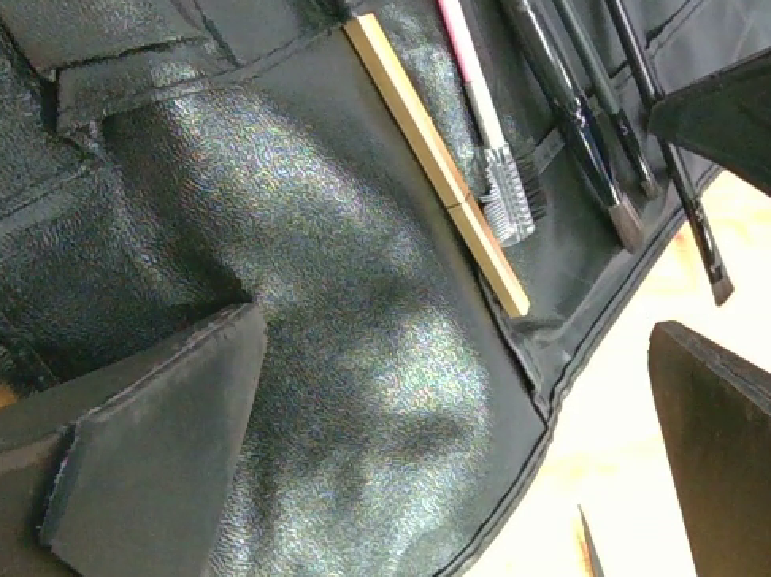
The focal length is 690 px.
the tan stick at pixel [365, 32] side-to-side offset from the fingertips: Left by 0.9 in
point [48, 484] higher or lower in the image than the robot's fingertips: Lower
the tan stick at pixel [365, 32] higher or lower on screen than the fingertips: Higher
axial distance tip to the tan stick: 2.4 in
